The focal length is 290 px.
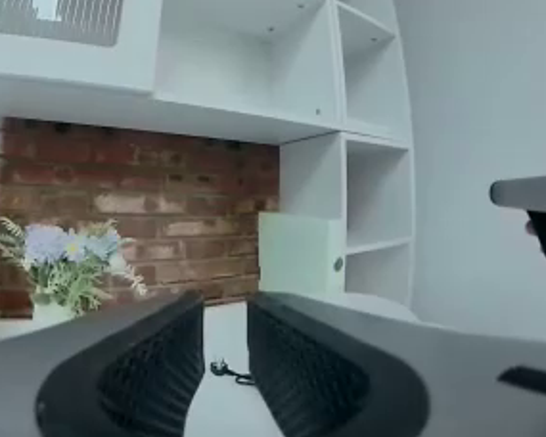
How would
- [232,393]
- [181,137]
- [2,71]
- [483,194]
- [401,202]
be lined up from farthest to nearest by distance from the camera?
[483,194] → [401,202] → [181,137] → [232,393] → [2,71]

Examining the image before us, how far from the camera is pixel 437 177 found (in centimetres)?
103.2

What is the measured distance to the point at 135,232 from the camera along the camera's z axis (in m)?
0.674

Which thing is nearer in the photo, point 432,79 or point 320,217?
point 320,217

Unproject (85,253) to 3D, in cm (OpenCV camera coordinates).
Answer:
(-26.7, 6.3, 37.3)

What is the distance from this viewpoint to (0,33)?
22.3 cm

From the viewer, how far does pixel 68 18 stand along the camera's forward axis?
0.271 m

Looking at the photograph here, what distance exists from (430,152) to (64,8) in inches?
46.59

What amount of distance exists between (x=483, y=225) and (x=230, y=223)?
83.3 centimetres

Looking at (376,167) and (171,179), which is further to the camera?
(376,167)

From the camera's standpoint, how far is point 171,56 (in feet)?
1.953

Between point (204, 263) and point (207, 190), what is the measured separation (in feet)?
0.660

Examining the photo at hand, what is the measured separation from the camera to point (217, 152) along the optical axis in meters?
0.774

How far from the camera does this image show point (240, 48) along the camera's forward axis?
0.703m

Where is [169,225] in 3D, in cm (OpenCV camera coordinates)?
(-26.3, 2.4, 72.2)

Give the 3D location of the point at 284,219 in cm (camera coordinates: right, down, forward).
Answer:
(2.7, 0.3, 68.1)

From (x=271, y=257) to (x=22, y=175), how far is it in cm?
62.5

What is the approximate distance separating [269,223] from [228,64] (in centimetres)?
43.5

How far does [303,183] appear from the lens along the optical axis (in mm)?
722

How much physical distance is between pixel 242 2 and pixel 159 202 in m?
0.544

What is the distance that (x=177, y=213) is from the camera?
73.0 cm

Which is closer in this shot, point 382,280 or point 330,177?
point 330,177

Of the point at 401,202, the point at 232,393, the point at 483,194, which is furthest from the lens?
the point at 483,194
